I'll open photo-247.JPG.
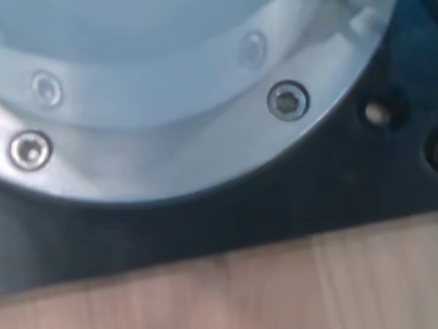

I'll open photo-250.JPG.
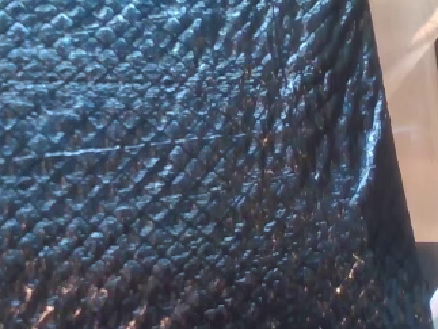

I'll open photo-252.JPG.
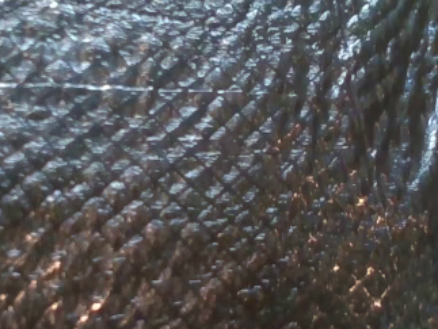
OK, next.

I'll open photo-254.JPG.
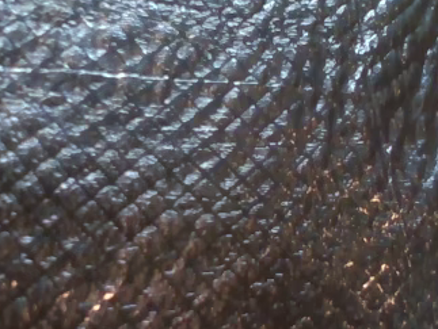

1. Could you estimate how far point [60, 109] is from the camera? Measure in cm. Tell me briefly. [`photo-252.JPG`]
Maybe 26.8 centimetres.
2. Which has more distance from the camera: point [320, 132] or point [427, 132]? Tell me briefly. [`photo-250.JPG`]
Probably point [427, 132].
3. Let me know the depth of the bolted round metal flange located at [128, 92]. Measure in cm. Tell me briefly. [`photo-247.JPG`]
Maybe 12.0 centimetres.
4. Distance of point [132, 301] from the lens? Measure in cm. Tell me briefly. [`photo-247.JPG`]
Depth: 17.8 centimetres.
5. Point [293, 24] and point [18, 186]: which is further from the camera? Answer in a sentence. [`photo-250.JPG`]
Point [293, 24] is more distant.
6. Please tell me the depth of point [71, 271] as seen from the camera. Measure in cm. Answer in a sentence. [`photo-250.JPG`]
That's 30.3 centimetres.
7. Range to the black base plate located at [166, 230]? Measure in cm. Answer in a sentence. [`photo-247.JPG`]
That's 16.6 centimetres.
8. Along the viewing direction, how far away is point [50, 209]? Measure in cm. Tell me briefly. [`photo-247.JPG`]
Somewhere near 17.1 centimetres.
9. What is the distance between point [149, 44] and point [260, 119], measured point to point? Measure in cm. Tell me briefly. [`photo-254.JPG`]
Looks like 4.6 centimetres.
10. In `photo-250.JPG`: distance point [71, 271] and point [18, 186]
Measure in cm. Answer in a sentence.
That's roughly 4.0 centimetres.
